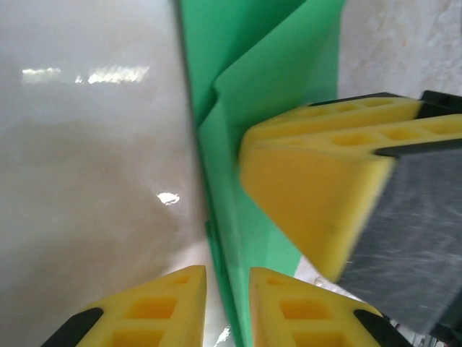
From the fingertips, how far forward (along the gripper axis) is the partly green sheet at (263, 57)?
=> About 1.6 in, forward only.
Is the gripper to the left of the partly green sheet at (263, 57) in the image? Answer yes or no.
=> Yes.
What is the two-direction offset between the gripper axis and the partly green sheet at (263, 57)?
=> Go 0.5 in right and 2.6 in up.
